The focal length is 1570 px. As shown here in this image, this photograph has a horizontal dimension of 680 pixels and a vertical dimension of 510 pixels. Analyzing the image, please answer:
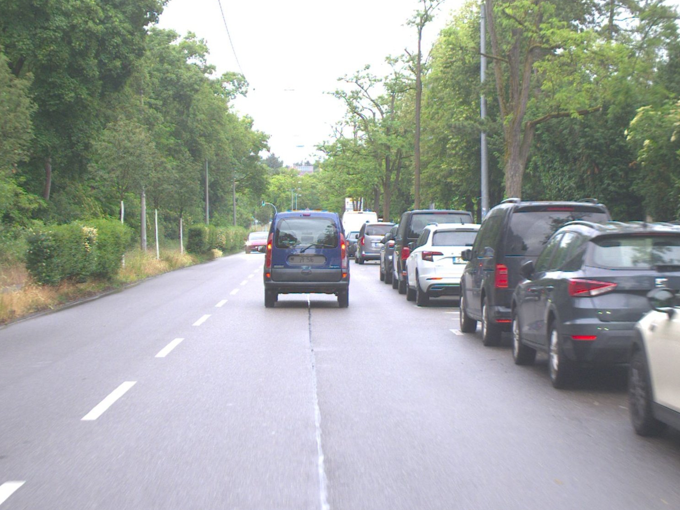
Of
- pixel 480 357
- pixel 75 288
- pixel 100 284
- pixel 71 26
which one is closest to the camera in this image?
pixel 480 357

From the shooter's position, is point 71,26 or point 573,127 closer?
point 573,127

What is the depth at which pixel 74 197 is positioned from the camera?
73062mm

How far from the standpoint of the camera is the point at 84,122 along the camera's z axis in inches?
2635

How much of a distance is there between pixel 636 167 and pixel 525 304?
26.0 m

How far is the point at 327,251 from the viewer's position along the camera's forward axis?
28.8 m

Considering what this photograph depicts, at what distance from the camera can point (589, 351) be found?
45.9ft

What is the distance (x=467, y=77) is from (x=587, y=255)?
5784 centimetres

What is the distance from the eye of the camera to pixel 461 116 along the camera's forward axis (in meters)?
74.1

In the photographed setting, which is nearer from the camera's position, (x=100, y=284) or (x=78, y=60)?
(x=100, y=284)

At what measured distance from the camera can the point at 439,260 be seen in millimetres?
30286

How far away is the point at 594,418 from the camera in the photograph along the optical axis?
1265 cm

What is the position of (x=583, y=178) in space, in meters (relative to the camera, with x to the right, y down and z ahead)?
(6.96, -2.17, 45.04)

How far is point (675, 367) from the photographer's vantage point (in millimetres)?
10482

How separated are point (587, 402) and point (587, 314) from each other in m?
0.77

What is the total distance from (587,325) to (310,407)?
270 cm

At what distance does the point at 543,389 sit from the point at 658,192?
22.1m

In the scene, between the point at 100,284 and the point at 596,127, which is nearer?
the point at 100,284

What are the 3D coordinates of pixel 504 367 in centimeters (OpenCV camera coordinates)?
(176, 120, 1686)

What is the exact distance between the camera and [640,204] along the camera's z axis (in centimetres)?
4312

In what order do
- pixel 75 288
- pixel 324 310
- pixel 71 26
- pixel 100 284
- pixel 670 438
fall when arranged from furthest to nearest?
pixel 71 26, pixel 100 284, pixel 75 288, pixel 324 310, pixel 670 438

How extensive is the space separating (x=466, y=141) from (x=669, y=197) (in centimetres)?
3462

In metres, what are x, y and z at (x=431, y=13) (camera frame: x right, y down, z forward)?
(4.27, -11.26, 73.59)
